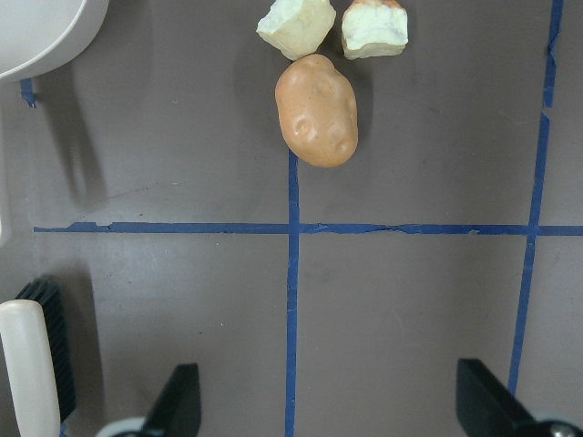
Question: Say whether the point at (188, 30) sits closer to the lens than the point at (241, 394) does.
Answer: yes

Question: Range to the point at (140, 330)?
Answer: 0.429m

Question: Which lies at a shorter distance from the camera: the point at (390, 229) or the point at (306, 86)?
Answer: the point at (306, 86)

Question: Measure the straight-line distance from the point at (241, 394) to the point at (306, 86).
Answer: 0.315m

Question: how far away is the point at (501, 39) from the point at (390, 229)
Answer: 0.200m

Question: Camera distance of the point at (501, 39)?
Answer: 0.384m

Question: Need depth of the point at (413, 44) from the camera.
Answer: 0.384m

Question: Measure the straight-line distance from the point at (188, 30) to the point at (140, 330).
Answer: 0.292m

